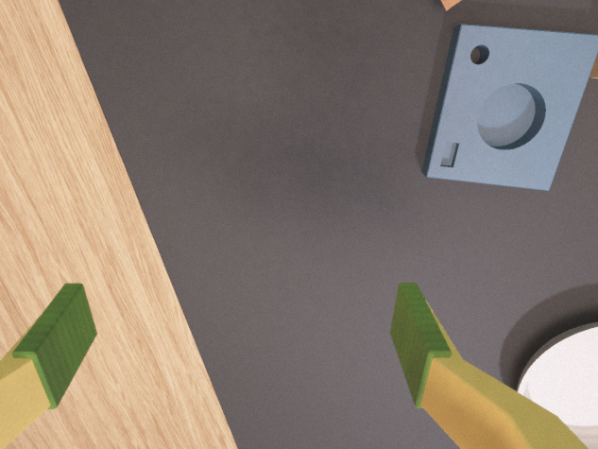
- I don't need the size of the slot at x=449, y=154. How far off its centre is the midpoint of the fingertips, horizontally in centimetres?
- 9 centimeters
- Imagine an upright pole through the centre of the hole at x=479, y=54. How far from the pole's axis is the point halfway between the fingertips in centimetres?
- 12 centimeters
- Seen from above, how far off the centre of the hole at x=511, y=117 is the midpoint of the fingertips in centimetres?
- 12 centimeters
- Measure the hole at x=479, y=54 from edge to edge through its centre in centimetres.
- 1 centimeter
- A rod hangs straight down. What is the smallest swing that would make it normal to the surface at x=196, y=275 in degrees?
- 0 degrees
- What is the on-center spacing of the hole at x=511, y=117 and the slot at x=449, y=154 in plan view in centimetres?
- 3 centimeters
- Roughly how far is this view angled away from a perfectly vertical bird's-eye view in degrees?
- 19 degrees
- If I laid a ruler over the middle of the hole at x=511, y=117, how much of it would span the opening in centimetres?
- 3 centimeters
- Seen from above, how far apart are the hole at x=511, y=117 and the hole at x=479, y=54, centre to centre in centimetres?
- 4 centimeters
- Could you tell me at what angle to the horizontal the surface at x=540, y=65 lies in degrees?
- 0 degrees
